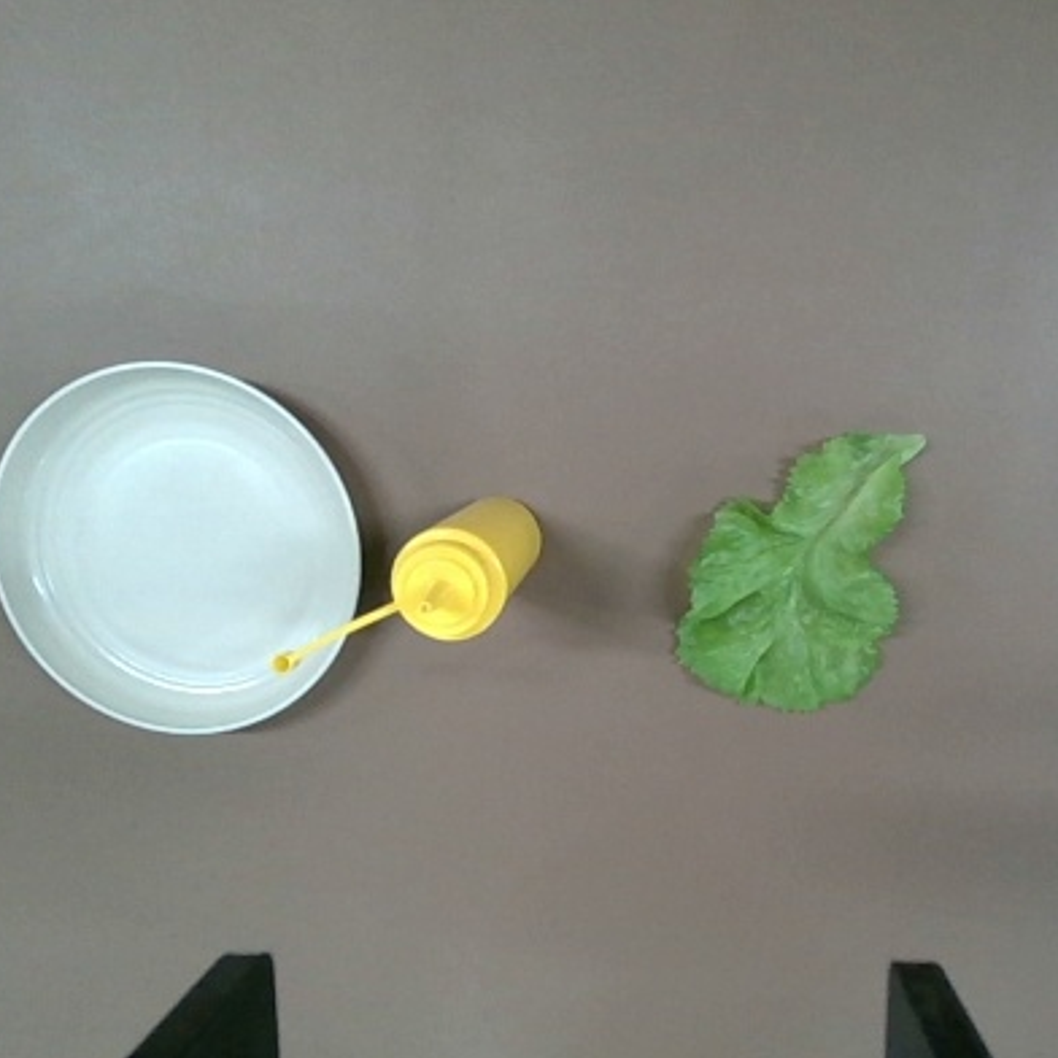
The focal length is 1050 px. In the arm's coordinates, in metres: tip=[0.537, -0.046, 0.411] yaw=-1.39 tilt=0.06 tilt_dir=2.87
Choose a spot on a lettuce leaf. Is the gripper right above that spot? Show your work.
Lettuce leaf: pixel (802, 576)
Going straight down, the gripper lands at: (651, 589)
Gap right in the picture ≈ 0.081 m
Gap up in the picture ≈ 0.009 m
Picture right, in the arm's axes = (cos(yaw), sin(yaw)) = (cos(-1.39), sin(-1.39)) = (0.180, -0.984)
Picture up, in the arm's axes = (-sin(yaw), cos(yaw)) = (0.984, 0.180)
Move = gap right · picture right + gap up · picture up = 0.081 · (0.180, -0.984) + 0.009 · (0.984, 0.180) = (0.023, -0.078) m
Goal = tip + move = (0.537, -0.046) + (0.023, -0.078) = (0.560, -0.124) m
Length of the move = √(0.023² + (-0.078)²) = 0.081 m
Lined up (within 0.02 m)? 0.081 ≥ 0.02, so no
